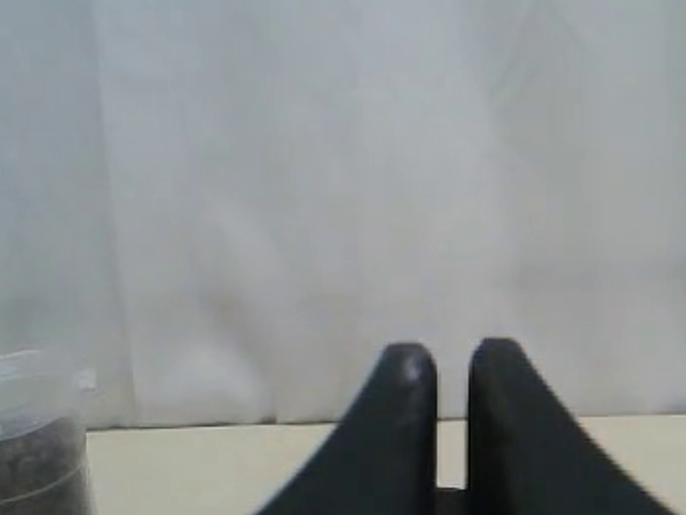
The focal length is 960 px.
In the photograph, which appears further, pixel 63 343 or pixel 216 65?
pixel 63 343

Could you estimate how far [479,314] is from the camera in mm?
710

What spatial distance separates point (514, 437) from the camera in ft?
0.296

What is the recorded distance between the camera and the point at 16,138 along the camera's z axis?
29.40 inches

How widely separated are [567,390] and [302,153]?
26.2cm

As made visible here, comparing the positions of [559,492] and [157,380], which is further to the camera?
[157,380]

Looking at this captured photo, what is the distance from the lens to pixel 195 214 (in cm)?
73.4

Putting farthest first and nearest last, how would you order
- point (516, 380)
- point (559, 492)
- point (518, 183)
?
point (518, 183)
point (516, 380)
point (559, 492)

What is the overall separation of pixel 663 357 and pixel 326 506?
654 mm

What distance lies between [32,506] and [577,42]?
0.420 m

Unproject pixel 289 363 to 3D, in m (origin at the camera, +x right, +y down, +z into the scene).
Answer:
(-0.041, 0.082, 0.763)

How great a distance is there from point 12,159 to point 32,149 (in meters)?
0.019

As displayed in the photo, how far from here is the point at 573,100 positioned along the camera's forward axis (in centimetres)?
63.6

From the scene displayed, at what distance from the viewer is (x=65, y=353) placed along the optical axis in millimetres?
807

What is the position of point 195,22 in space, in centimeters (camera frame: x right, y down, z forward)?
(-10.4, -16.5, 67.9)

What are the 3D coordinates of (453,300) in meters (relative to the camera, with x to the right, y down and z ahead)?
(0.082, 0.032, 0.711)

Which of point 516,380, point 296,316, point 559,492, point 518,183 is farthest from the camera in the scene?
point 296,316

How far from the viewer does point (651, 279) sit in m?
0.668

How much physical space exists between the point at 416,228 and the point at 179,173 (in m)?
0.181

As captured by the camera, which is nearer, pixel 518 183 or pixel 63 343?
pixel 518 183

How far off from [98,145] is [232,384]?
21.2cm

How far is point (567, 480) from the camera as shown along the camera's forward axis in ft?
0.269

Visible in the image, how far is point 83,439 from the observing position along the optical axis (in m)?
0.479
